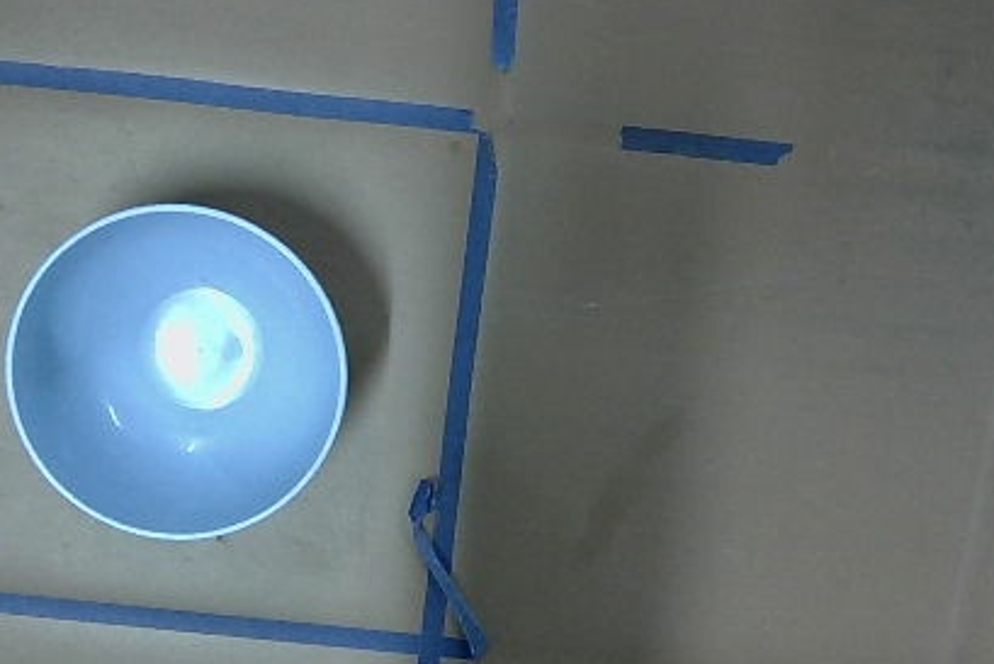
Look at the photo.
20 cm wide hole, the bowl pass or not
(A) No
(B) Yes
(B)

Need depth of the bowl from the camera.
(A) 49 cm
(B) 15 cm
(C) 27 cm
(A)

